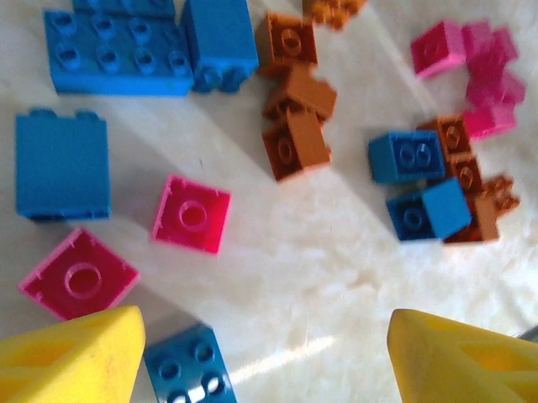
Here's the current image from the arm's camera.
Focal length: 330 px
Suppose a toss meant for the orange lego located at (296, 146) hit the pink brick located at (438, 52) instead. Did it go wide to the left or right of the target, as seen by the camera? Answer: Right
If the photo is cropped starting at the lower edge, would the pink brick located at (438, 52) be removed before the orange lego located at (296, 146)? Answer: No
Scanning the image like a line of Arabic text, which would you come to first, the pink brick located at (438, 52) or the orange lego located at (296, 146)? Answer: The pink brick
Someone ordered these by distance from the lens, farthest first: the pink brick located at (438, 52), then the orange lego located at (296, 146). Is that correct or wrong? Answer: Correct
